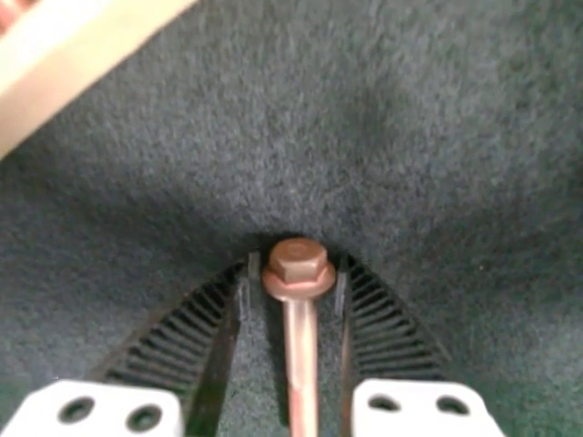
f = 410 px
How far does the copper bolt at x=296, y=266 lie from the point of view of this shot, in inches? Depth: 4.5 in.
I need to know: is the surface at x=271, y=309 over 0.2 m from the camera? No.
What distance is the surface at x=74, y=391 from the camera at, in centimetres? I'd estimate 7.4 cm.
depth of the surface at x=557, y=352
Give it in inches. Roughly 5.9 in.
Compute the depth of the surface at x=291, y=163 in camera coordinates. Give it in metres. It's 0.119 m away.
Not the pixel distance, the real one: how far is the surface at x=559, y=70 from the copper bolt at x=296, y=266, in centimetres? Looks like 8.6 cm.
